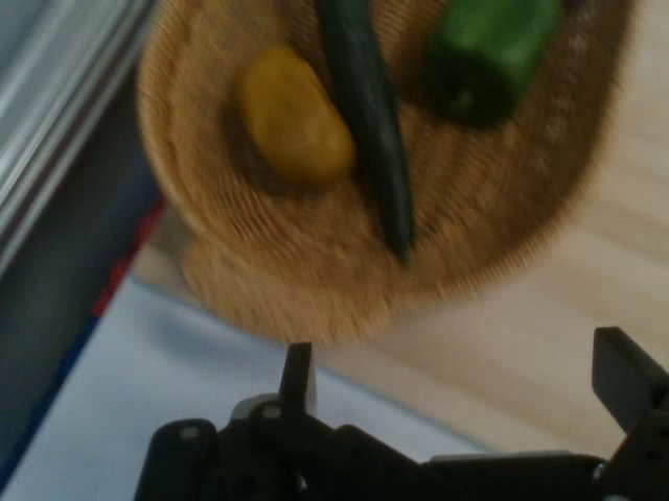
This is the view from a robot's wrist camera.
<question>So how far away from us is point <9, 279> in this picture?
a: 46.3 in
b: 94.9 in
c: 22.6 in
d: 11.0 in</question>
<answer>c</answer>
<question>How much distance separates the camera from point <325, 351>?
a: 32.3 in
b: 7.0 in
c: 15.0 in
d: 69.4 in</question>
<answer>c</answer>
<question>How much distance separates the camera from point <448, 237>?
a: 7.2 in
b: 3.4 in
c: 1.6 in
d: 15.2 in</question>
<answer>d</answer>
